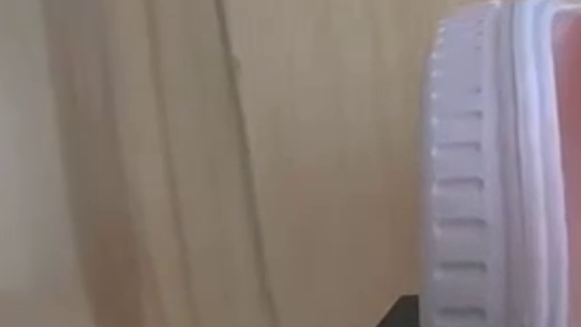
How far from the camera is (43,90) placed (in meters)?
0.361

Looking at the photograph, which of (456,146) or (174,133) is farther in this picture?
(174,133)

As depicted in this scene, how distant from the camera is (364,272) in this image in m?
0.241

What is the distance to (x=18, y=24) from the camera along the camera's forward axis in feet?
1.188

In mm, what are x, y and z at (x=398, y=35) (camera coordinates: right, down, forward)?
(40, -47, 255)

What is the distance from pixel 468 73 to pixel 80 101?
0.980ft

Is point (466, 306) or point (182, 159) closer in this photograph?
point (466, 306)

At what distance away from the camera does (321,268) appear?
237 mm

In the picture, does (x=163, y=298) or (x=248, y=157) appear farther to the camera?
(x=163, y=298)

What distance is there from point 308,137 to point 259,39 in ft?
0.121

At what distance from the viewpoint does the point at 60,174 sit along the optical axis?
1.174 feet

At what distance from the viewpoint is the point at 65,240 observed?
35.5cm

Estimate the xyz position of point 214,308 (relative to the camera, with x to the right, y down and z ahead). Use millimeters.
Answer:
(-38, 77, 370)

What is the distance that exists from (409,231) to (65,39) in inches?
8.35

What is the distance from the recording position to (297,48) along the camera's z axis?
0.802ft

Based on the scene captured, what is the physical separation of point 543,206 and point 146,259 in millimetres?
302

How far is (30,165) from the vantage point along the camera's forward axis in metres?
0.355

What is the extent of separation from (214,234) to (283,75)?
0.154 meters

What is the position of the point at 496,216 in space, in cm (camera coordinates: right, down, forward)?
(2.6, 0.7, 8.4)

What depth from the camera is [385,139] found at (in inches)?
9.81

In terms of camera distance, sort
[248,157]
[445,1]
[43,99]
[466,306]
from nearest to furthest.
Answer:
[466,306]
[248,157]
[445,1]
[43,99]

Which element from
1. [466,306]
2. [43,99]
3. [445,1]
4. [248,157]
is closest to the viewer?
[466,306]

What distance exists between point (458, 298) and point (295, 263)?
0.156 metres
